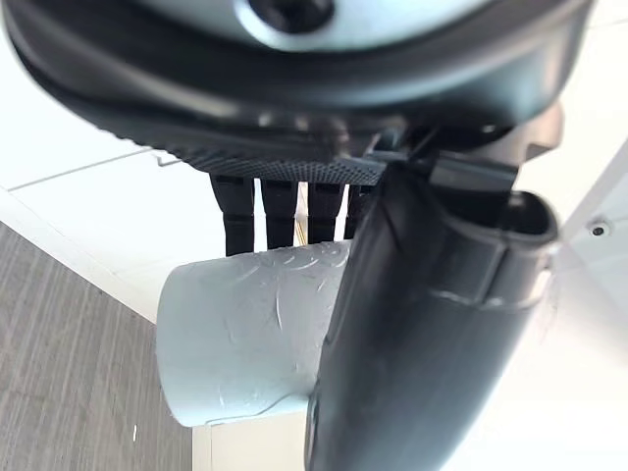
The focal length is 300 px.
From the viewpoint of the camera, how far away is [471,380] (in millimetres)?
61

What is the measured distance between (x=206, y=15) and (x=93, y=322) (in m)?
1.418

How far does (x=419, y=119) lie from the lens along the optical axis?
5.2cm

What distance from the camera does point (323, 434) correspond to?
8.0cm

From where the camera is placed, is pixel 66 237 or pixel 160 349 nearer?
pixel 160 349

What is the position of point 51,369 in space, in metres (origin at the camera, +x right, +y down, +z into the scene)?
(-0.865, 0.384, 0.923)

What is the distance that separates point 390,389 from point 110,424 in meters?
1.416

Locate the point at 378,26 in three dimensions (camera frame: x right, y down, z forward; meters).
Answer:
(0.007, -0.033, 0.044)

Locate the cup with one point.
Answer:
[246, 339]

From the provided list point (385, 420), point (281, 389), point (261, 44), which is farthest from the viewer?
point (281, 389)

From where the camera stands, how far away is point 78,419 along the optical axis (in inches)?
38.00

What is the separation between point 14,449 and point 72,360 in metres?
0.277

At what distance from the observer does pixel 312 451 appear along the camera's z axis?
8.7 centimetres

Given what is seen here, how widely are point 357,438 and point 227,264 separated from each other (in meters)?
0.072

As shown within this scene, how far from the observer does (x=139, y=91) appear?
4.8 centimetres

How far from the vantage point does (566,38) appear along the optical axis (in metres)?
0.044

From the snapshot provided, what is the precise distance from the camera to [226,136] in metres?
0.055
